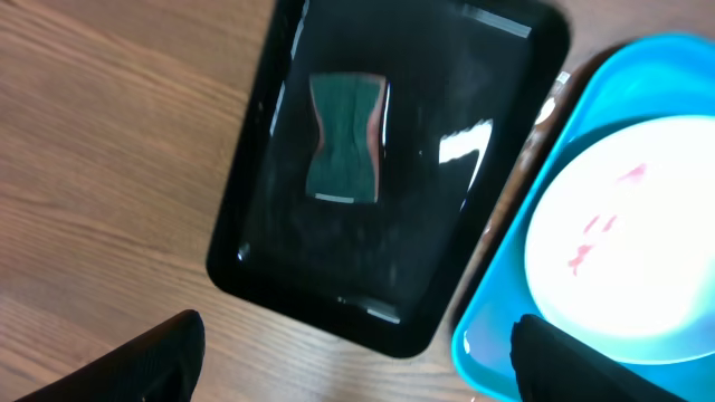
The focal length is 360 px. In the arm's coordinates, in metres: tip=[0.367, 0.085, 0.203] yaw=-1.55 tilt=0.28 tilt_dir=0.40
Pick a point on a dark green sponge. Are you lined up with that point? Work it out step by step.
Dark green sponge: pixel (349, 94)
Where the gripper would land: (384, 194)
Offset right in the image ≈ -0.025 m
Offset up in the image ≈ 0.076 m
Image right, in the arm's axes = (cos(yaw), sin(yaw)) = (cos(-1.55), sin(-1.55)) = (0.021, -1.000)
Image up, in the arm's axes = (-sin(yaw), cos(yaw)) = (1.000, 0.021)
Move = offset right × image right + offset up × image up = -0.025 × (0.021, -1.000) + 0.076 × (1.000, 0.021) = (0.075, 0.027) m
New position = tip + move = (0.367, 0.085) + (0.075, 0.027) = (0.442, 0.112) m
Length of the move = √(0.075² + 0.027²) = 0.080 m
Lined up (within 0.02 m)? 0.080 ≥ 0.02, so no
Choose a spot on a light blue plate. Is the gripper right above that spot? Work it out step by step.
Light blue plate: pixel (654, 82)
Where the gripper would land: (384, 194)
Offset right in the image ≈ 0.190 m
Offset up in the image ≈ 0.088 m
Image right, in the arm's axes = (cos(yaw), sin(yaw)) = (cos(-1.55), sin(-1.55)) = (0.021, -1.000)
Image up, in the arm's axes = (-sin(yaw), cos(yaw)) = (1.000, 0.021)
Move = offset right × image right + offset up × image up = 0.190 × (0.021, -1.000) + 0.088 × (1.000, 0.021) = (0.092, -0.188) m
New position = tip + move = (0.367, 0.085) + (0.092, -0.188) = (0.459, -0.103) m
Length of the move = √(0.092² + (-0.188)²) = 0.209 m
Lined up (within 0.02 m)? 0.209 ≥ 0.02, so no
